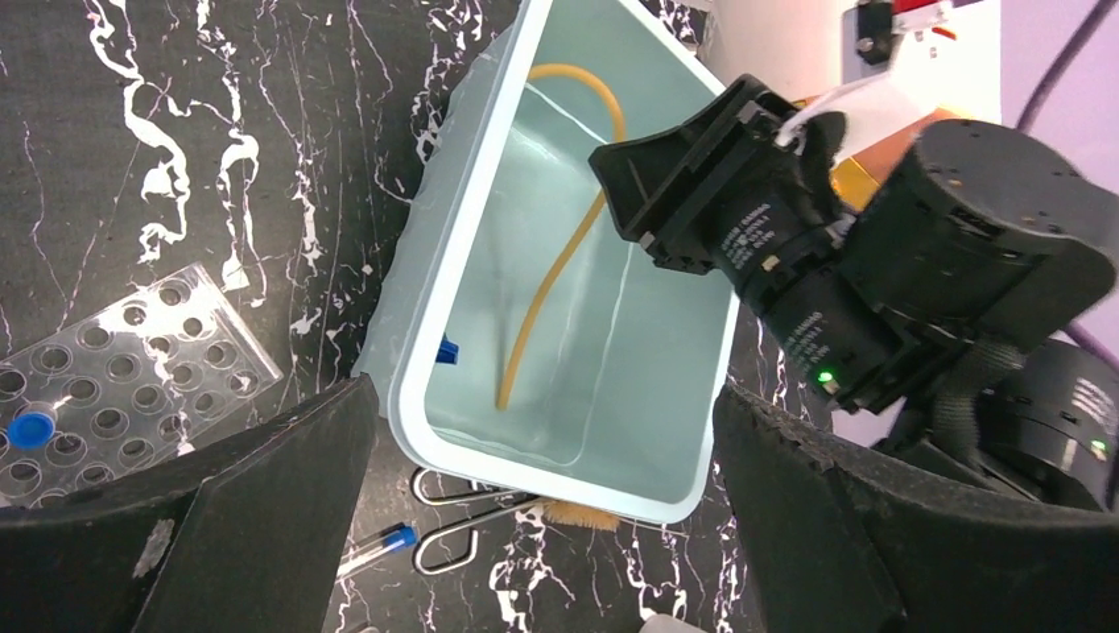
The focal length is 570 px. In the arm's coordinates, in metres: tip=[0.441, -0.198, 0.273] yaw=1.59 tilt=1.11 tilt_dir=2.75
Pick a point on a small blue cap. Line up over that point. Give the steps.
Small blue cap: pixel (29, 429)
Going straight down, the gripper lands at: (285, 379)
Error right in the image ≈ -0.110 m
Error up in the image ≈ -0.018 m
Image right, in the arm's axes = (cos(yaw), sin(yaw)) = (cos(1.59), sin(1.59)) = (-0.019, 1.000)
Image up, in the arm's axes = (-sin(yaw), cos(yaw)) = (-1.000, -0.019)
Move = error right × image right + error up × image up = -0.110 × (-0.019, 1.000) + (-0.018) × (-1.000, -0.019) = (0.020, -0.110) m
New position = tip + move = (0.441, -0.198) + (0.020, -0.110) = (0.461, -0.308) m
Length of the move = √(0.020² + (-0.110)²) = 0.112 m
Already lined up (within 0.02 m)? 0.112 ≥ 0.02, so no
